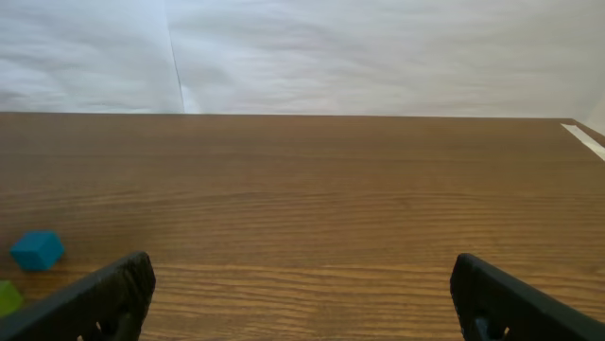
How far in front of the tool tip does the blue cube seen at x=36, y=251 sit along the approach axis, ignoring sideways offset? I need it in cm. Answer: 14.5 cm
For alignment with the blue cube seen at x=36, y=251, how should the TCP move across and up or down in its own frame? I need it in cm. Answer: 25.5 cm left; 13.0 cm down
